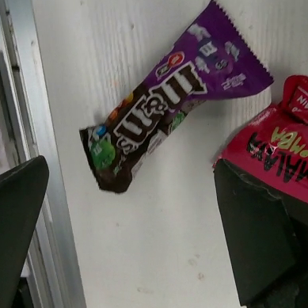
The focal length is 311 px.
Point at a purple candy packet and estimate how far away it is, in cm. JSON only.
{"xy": [166, 105], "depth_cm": 18.5}
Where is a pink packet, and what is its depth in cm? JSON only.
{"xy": [294, 154], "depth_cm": 20.4}
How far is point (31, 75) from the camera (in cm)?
23.3
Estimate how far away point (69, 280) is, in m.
0.283
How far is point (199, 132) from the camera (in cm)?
21.9
